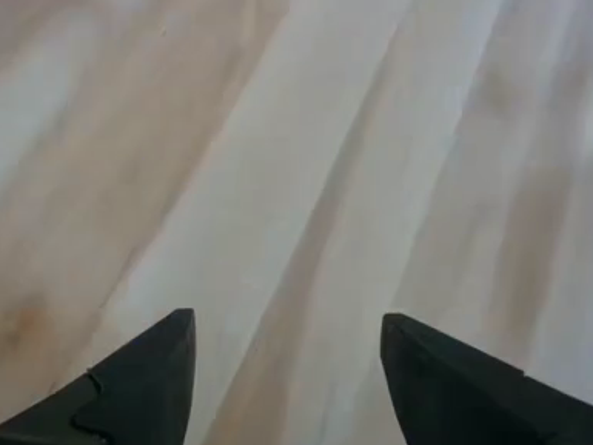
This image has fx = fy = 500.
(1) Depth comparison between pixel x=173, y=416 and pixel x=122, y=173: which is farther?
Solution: pixel x=122, y=173
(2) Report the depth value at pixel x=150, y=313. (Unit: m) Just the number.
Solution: 0.154
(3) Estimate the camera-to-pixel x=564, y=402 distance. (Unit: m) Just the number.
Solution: 0.068
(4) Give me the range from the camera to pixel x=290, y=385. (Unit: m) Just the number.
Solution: 0.181
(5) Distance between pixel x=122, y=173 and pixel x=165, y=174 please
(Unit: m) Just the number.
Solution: 0.015
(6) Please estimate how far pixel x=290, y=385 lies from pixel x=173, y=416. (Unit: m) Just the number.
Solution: 0.103
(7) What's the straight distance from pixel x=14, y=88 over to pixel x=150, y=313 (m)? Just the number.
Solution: 0.079
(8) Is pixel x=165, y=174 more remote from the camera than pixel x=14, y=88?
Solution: yes
